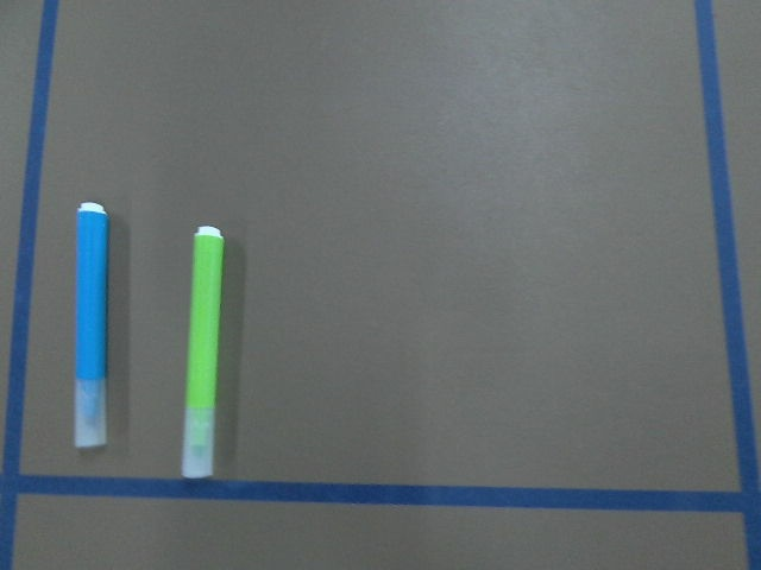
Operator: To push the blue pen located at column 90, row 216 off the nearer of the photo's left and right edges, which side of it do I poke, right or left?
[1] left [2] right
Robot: 2
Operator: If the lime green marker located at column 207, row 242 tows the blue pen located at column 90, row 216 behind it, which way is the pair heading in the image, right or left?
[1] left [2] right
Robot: 2
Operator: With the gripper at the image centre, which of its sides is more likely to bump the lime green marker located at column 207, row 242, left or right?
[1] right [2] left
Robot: 2
